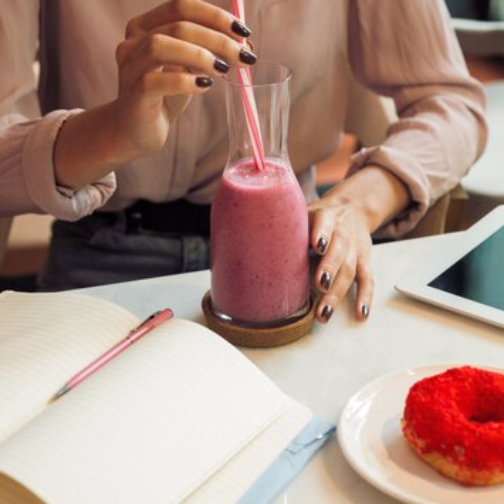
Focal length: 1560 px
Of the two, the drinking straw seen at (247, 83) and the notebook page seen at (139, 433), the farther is the drinking straw.
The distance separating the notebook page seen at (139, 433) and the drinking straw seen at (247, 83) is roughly 1 ft.
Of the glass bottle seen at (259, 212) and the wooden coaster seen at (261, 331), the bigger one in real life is the glass bottle.
